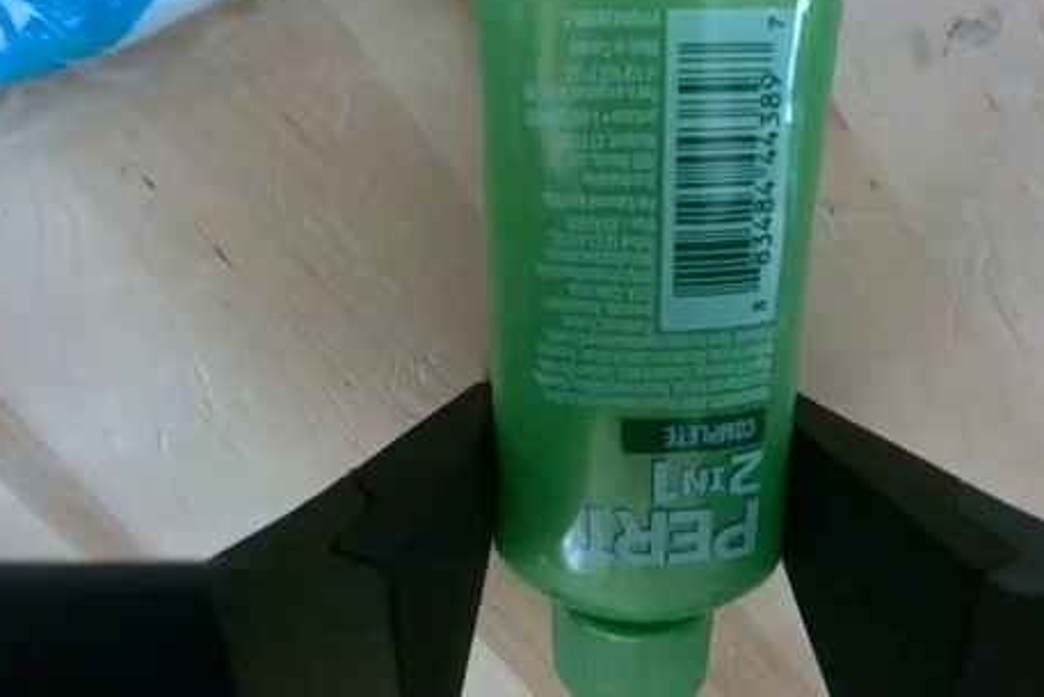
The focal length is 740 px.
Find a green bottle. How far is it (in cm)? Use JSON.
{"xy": [656, 238], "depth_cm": 7.4}
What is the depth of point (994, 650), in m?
0.056
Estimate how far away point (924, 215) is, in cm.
9.5
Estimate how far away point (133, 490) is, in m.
0.110
